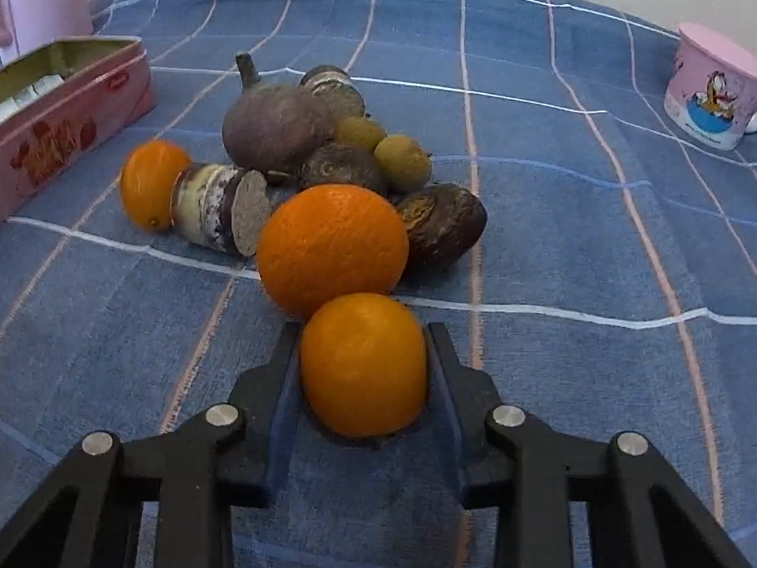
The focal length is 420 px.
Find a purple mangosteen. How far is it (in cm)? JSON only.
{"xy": [277, 126], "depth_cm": 17.1}
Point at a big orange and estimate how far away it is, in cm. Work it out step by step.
Pixel: (331, 247)
Endpoints: (258, 270), (404, 223)
Span in the image = √((404 - 258)² + (270 - 223)²) = 153 px
Actual span ≈ 4.5 cm
Depth = focal length · actual span / span in the image = 420 · 4.5 / 153 = 12.4 cm
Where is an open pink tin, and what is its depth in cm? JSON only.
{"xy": [33, 150], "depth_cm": 17.8}
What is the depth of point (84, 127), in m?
0.208
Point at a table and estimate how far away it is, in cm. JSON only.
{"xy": [595, 179], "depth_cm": 20.3}
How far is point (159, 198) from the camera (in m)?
0.155
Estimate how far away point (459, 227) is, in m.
0.139
